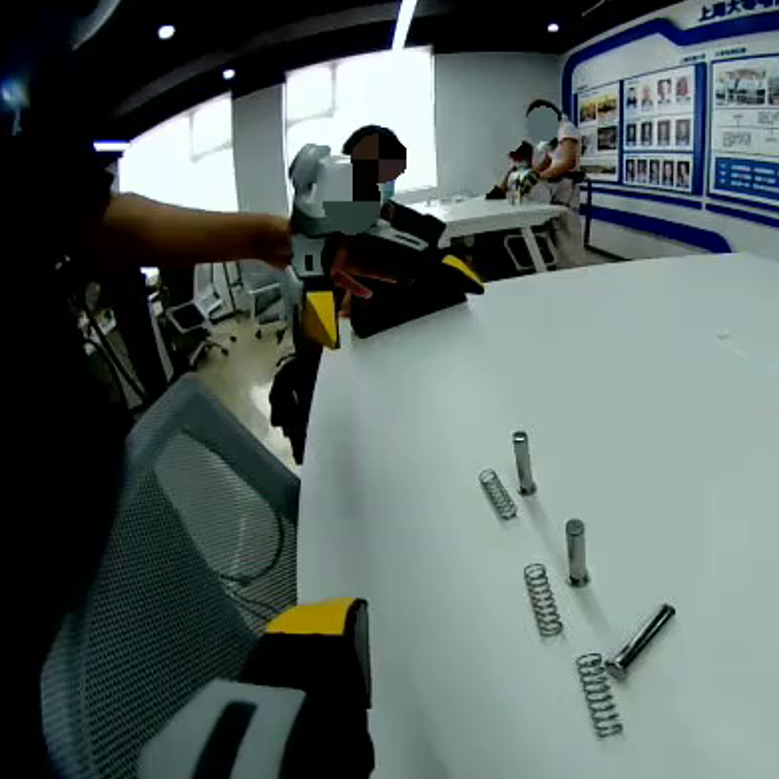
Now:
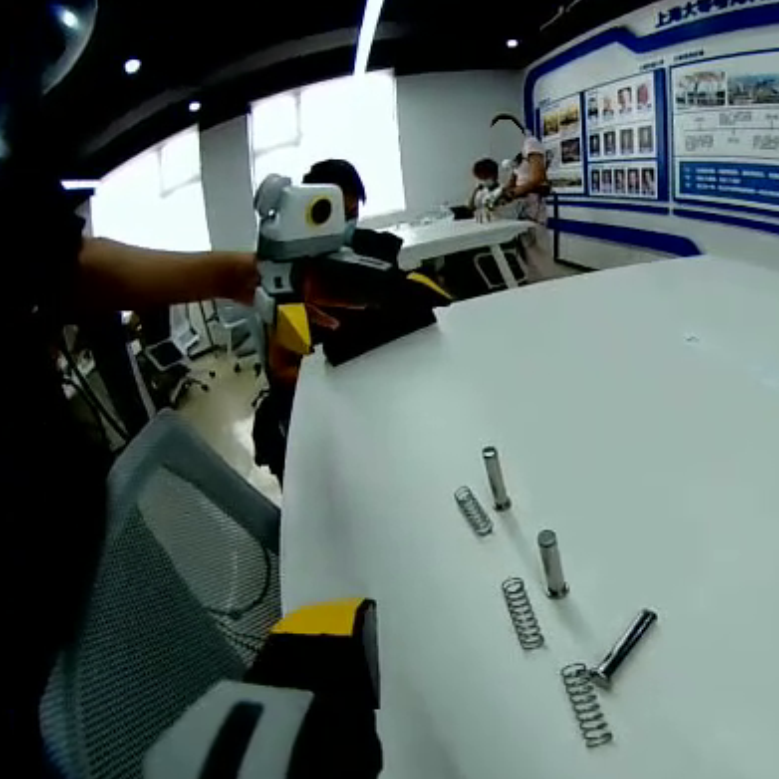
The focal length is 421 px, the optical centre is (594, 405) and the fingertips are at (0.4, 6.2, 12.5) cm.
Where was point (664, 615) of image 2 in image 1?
[681, 610]
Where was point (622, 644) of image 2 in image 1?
[640, 637]
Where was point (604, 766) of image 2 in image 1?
[613, 758]
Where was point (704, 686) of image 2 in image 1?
[715, 682]
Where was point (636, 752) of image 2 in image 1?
[645, 745]
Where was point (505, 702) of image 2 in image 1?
[518, 688]
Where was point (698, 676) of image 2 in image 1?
[710, 672]
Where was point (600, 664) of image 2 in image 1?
[617, 655]
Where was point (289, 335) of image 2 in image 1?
[315, 327]
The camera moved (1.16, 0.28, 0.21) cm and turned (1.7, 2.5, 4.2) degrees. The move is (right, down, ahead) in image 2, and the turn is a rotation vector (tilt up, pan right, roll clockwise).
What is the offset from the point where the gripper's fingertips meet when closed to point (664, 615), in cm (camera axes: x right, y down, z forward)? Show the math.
Same point in image 1: (681, 610)
Lens distortion: too large to triangulate
Estimated depth ≈ 25.0 cm
Right of the camera ≈ 4.6 cm
Down from the camera ≈ 13.8 cm
Offset = (right, down, depth) − fingertips = (4.6, 13.8, 25.0) − (0.4, 6.2, 12.5) = (4.2, 7.6, 12.5) cm
Would the fingertips close on that exact spot? no
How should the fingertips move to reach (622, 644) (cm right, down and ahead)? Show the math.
Same point in image 1: (640, 637)
Lens distortion: too large to triangulate
Estimated depth ≈ 22.5 cm
Right of the camera ≈ 1.7 cm
Down from the camera ≈ 14.4 cm
Offset = (right, down, depth) − fingertips = (1.7, 14.4, 22.5) − (0.4, 6.2, 12.5) = (1.3, 8.2, 10.0) cm
Would the fingertips close on that exact spot? no
